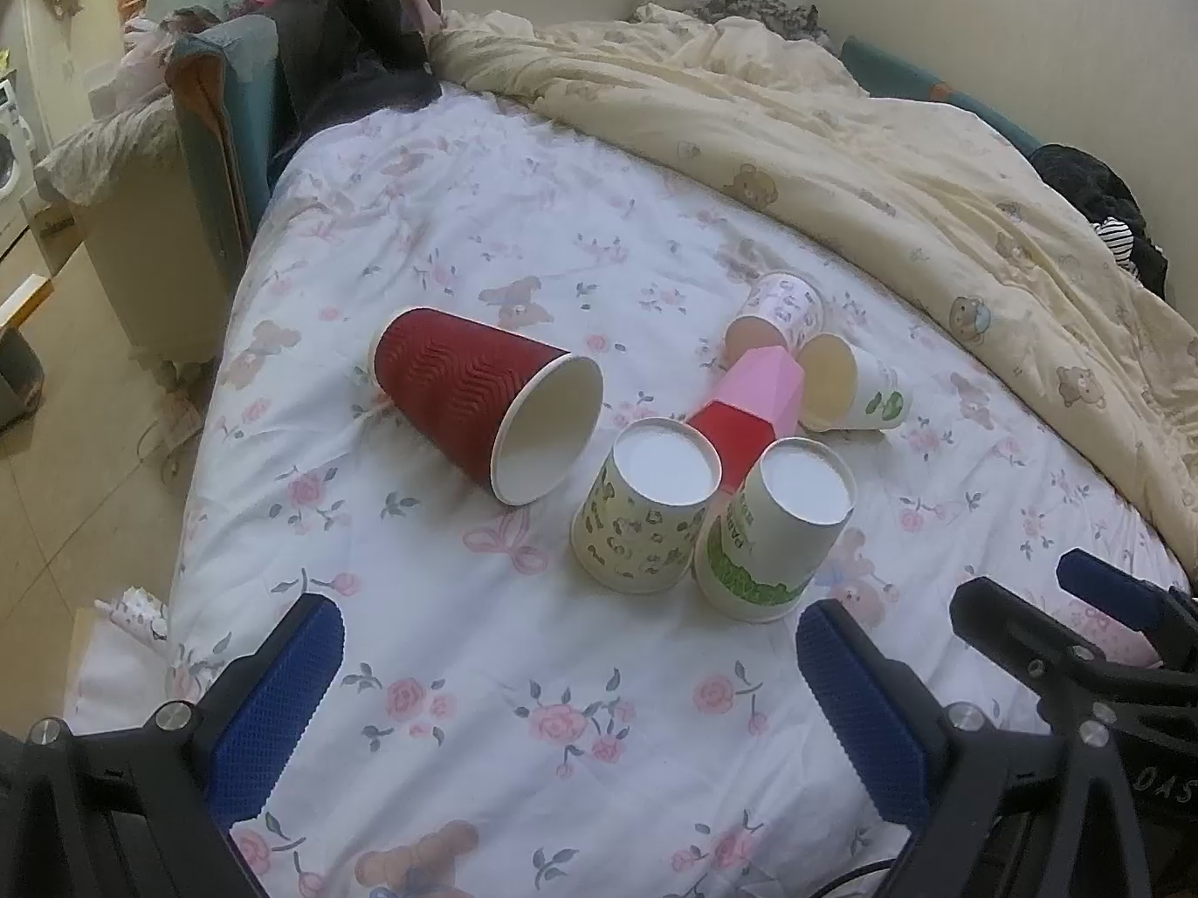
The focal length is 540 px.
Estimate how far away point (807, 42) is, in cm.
101.8
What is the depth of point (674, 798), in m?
0.199
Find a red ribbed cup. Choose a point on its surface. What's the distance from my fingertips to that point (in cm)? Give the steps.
Where the fingertips would meet: at (567, 588), depth ≈ 13.1 cm
Red ribbed cup: at (456, 373), depth ≈ 26.9 cm
Forward = object depth - fingertip depth = 26.9 - 13.1 = 13.8 cm
Right of the fingertips ≈ -5.7 cm
Down from the fingertips ≈ -7.2 cm
Total distance = sqrt(forward^2 + right^2 + down^2) = sqrt(13.8^2 + (-5.7)^2 + (-7.2)^2) = 16.6 cm
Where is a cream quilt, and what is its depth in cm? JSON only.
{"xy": [916, 192], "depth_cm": 57.6}
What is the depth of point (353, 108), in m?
0.665
